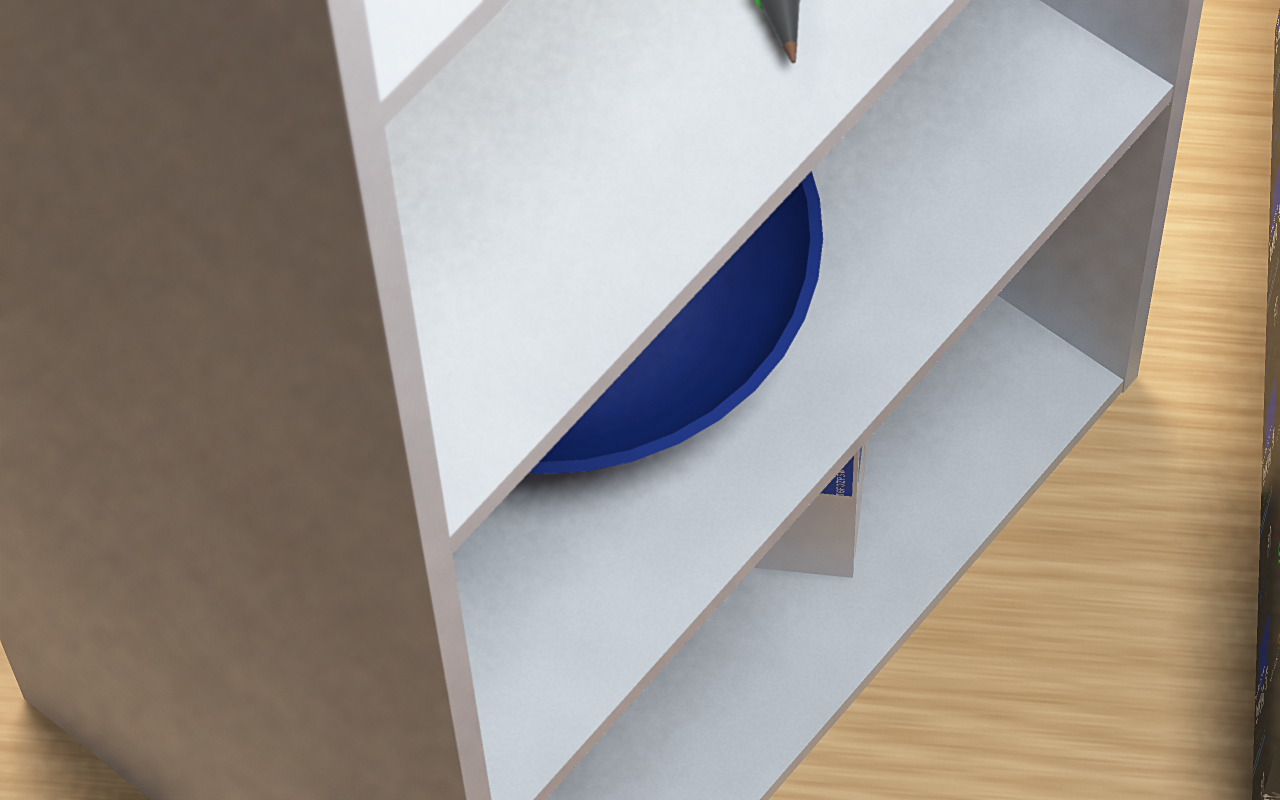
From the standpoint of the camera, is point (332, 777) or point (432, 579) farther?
point (332, 777)

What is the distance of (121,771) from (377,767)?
19.7 cm

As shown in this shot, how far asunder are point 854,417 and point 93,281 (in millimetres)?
230

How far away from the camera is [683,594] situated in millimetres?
873

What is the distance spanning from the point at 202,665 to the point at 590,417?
10.6cm

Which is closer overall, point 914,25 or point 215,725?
point 914,25

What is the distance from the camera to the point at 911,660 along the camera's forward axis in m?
1.03

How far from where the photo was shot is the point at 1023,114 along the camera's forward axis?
93.3 centimetres

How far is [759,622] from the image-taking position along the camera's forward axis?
1.03 meters

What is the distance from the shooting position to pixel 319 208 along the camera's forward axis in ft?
2.02

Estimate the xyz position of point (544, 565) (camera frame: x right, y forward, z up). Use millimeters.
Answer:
(-22, 877, -38)

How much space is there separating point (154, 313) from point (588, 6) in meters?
0.12

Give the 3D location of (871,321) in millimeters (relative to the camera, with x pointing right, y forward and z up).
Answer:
(55, 906, 19)

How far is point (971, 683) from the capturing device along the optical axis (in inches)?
40.54

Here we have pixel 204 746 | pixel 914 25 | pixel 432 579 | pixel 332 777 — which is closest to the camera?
pixel 432 579

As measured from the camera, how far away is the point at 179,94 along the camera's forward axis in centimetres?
62.1

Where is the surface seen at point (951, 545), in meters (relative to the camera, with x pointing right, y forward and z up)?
(0.085, 1.042, -0.040)

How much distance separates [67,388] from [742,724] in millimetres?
286

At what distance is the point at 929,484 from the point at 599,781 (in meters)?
0.12

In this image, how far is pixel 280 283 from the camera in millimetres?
654

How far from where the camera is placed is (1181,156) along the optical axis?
110.8cm

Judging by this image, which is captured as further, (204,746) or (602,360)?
(204,746)

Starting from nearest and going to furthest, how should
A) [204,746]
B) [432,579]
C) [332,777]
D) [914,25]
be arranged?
[432,579] → [914,25] → [332,777] → [204,746]
